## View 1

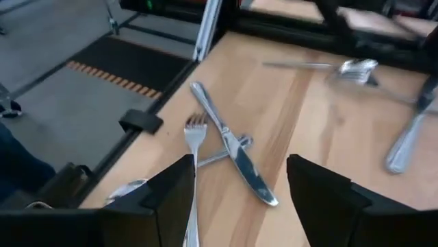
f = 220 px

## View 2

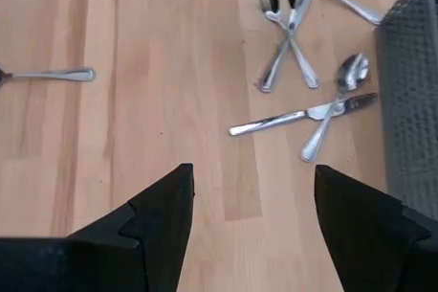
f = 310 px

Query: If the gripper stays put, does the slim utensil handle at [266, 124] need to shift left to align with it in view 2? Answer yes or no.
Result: yes
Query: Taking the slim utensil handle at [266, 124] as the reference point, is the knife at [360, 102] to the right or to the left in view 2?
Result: right
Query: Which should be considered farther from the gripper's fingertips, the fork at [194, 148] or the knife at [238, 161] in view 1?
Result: fork
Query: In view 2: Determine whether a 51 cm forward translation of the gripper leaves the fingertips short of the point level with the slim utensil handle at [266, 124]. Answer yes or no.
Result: no
